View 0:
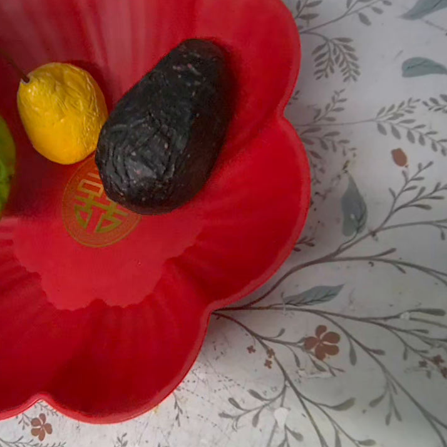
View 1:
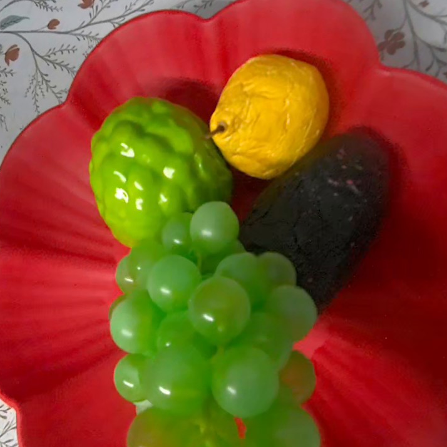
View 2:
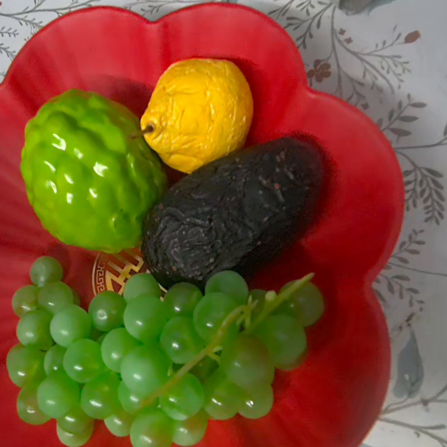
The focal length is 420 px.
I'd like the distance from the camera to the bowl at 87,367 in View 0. About 21.3 centimeters.
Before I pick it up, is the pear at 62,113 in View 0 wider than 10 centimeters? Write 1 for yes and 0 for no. 0
